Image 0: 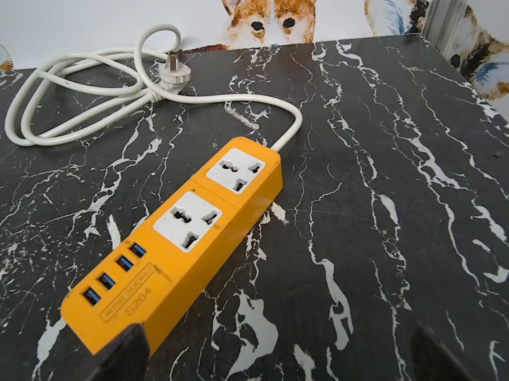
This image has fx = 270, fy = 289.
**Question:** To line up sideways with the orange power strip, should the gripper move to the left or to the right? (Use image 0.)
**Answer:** left

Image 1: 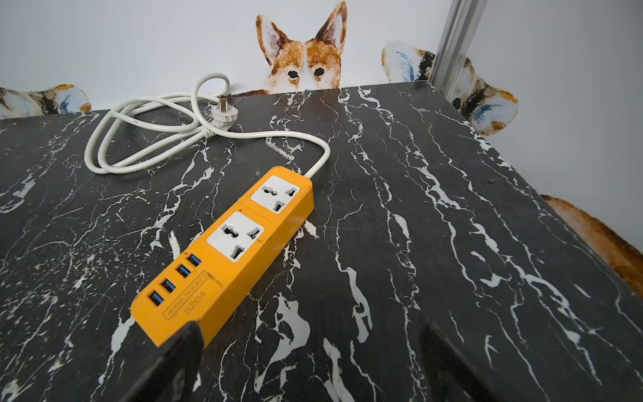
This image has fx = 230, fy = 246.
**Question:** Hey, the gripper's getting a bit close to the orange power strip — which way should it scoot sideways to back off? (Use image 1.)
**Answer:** right

